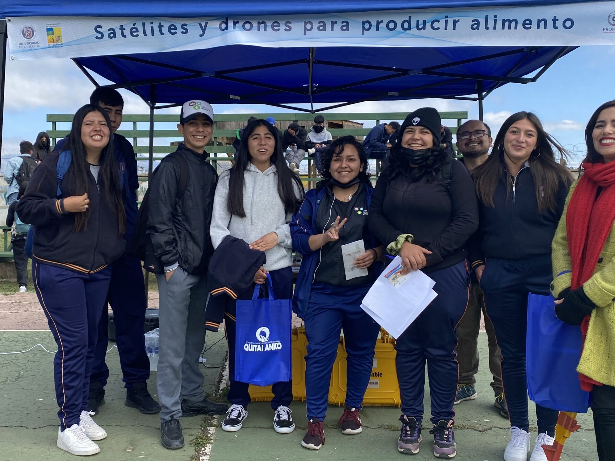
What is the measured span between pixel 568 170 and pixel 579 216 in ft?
2.13

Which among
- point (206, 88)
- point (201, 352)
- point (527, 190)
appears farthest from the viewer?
point (206, 88)

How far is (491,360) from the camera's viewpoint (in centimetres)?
403

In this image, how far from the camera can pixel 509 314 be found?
3118 millimetres

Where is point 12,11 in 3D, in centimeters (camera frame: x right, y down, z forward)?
(-153, -115, 281)

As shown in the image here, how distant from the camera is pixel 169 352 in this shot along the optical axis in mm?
3350

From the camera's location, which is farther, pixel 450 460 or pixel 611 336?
pixel 450 460

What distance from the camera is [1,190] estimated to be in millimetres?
13539

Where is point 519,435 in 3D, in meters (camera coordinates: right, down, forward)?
(1.18, 1.15, 3.27)

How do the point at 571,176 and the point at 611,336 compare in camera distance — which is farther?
the point at 571,176

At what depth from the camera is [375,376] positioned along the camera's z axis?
3991mm

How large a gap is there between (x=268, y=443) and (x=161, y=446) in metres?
0.63

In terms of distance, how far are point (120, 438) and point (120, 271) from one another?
1064 mm

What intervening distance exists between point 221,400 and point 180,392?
0.60 metres

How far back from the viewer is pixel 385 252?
3.27 metres

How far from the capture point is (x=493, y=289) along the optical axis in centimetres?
313

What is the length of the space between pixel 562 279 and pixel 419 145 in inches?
39.9

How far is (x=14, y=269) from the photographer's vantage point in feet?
30.4

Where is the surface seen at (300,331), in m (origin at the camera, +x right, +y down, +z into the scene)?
(-0.05, 0.71, 3.96)

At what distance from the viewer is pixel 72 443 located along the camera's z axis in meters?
3.16

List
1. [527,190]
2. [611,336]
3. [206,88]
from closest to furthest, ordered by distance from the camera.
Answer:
[611,336] < [527,190] < [206,88]

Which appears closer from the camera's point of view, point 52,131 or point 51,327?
point 51,327

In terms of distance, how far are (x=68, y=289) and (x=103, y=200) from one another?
0.56 m
